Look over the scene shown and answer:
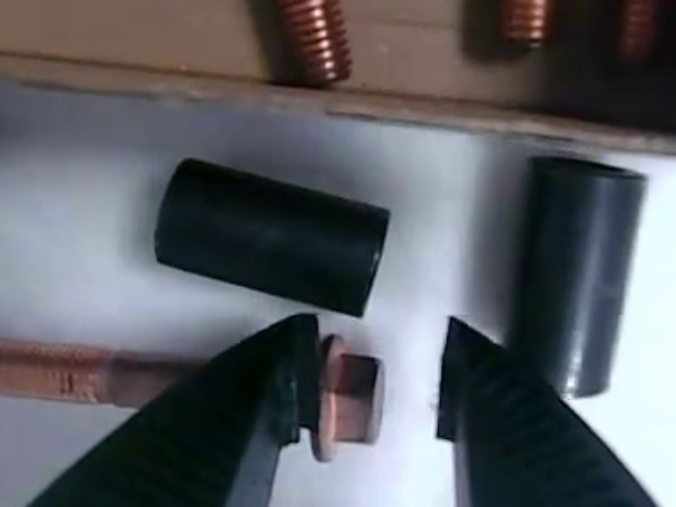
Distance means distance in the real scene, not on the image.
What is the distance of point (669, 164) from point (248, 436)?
78mm

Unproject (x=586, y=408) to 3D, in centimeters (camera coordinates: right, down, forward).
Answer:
(4.2, 2.6, 13.6)

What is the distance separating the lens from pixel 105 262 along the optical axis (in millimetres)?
140

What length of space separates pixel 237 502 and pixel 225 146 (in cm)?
6.0

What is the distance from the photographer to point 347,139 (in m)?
0.130

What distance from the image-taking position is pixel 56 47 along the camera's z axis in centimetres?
13.1

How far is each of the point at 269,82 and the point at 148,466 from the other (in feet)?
0.207

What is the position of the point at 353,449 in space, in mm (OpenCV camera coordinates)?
(3, 35, 143)

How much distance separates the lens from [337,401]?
0.131 m

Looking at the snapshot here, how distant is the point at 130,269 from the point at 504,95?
0.228 ft

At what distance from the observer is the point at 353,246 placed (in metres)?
0.120

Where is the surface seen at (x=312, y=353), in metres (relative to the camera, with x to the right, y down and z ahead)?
(-0.004, 0.015, 0.125)

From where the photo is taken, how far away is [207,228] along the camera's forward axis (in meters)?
0.121

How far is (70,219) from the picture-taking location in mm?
139

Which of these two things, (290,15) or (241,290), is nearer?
(290,15)

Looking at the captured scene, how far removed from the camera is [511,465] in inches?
3.79

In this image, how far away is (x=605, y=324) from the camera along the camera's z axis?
0.123m

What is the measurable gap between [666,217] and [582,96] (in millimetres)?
24

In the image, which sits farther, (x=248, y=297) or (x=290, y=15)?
(x=248, y=297)
